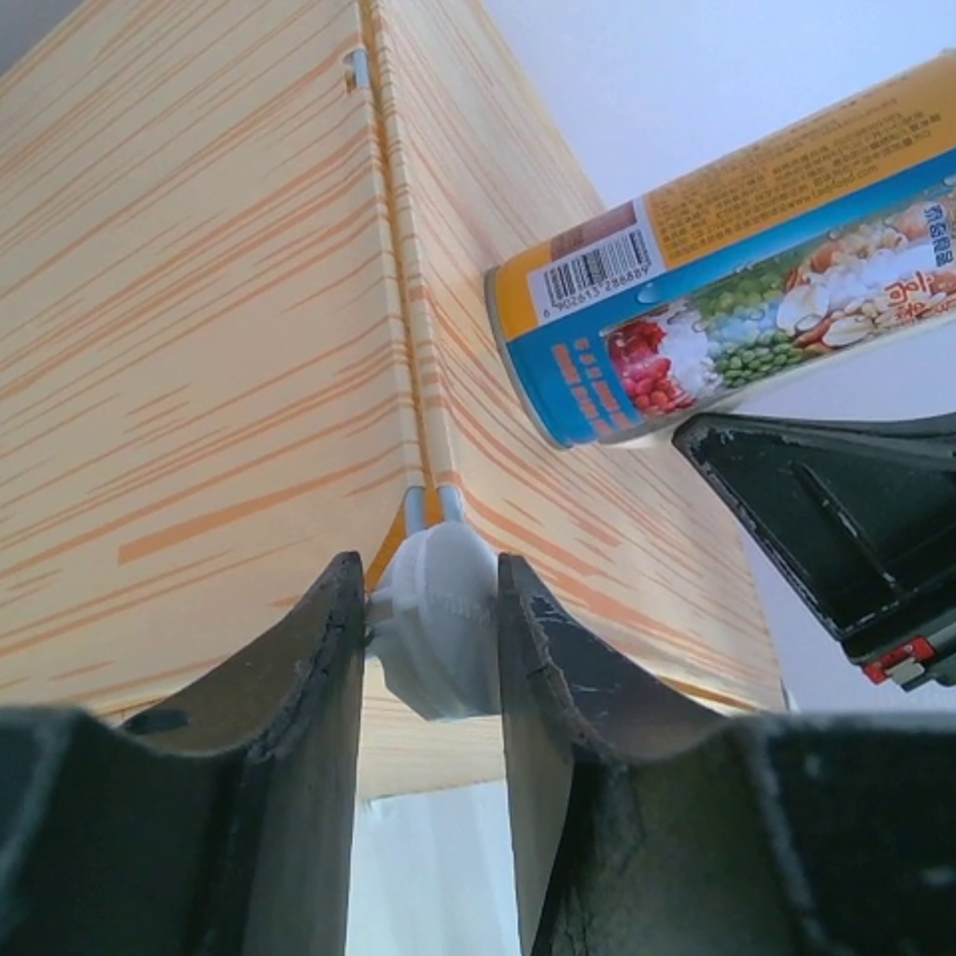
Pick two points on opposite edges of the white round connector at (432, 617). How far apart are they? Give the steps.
Physical size ≈ 3.1 cm
Endpoints: (431, 528), (434, 720)
Apparent size = √((434 - 431)² + (720 - 528)²) = 192 px
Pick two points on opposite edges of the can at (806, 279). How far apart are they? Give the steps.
Physical size ≈ 6.5 cm
Endpoints: (745, 148), (841, 352)
Apparent size = √((841 - 745)² + (352 - 148)²) = 225 px
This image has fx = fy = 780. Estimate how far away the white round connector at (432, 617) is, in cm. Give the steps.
Depth = focal length · physical size / apparent size = 780 · 3.1 / 192 = 12.6 cm
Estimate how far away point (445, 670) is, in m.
0.12
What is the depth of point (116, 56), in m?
0.30
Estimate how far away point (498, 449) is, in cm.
19.5
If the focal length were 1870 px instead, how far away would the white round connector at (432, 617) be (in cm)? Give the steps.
Depth = focal length · physical size / apparent size = 1870 · 3.1 / 192 = 30.2 cm
